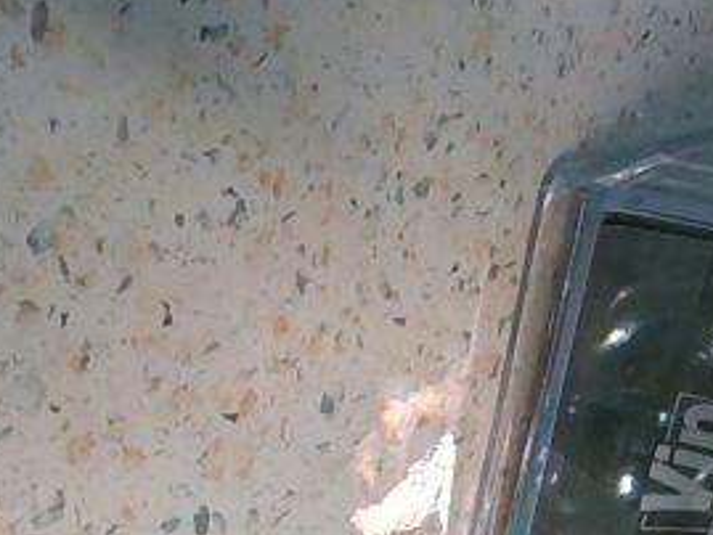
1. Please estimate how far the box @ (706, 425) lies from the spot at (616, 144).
approx. 5.3 centimeters
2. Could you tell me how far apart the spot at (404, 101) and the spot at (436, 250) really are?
approx. 2.7 centimeters
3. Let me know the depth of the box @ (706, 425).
approx. 18.1 centimeters
